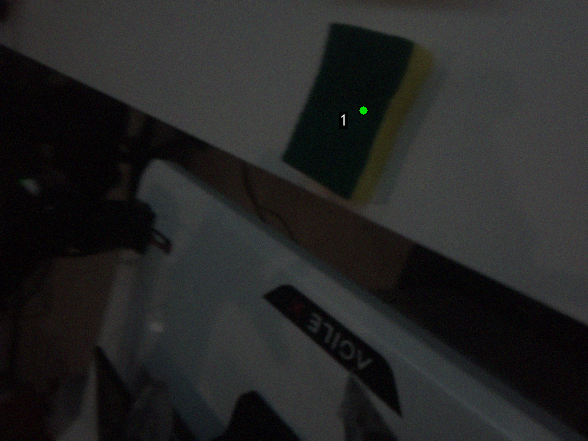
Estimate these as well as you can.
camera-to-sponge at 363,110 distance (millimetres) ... 267
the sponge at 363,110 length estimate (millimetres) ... 101
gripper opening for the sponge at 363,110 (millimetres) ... 70
